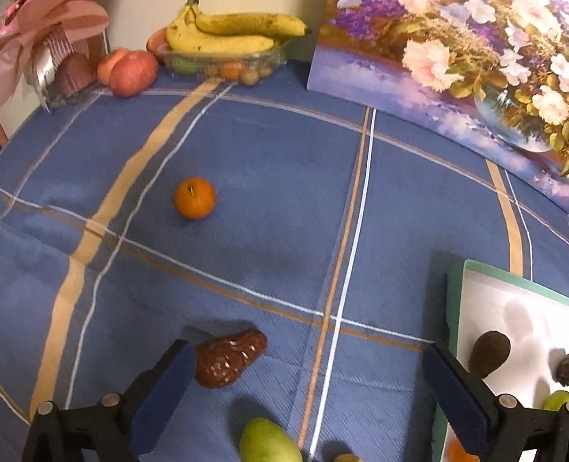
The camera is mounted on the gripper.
depth at point (x=225, y=81) (meters): 0.347
depth of point (x=517, y=223) (meters): 0.261
sensor-to-point (x=231, y=33) distance (meters): 0.310
lens-to-point (x=230, y=294) distance (meters): 0.199
